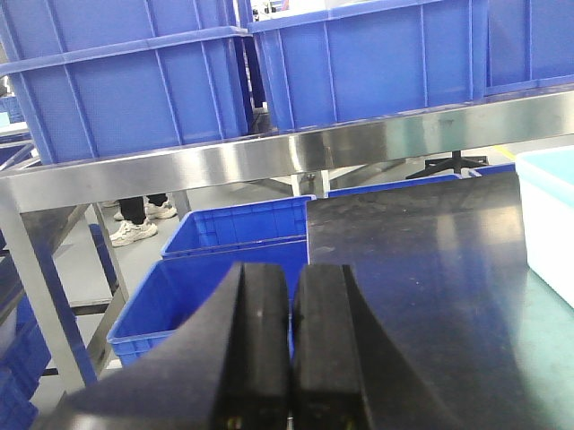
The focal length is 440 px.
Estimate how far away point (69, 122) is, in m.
0.653
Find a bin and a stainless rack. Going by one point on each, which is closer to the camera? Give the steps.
Bin: at (549, 216), depth ~ 33.4 cm
Stainless rack: at (270, 156), depth ~ 62.1 cm
Compare the depths: 33.4 < 62.1
Closer to the camera: bin
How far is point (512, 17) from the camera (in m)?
0.703
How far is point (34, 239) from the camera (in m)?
0.667
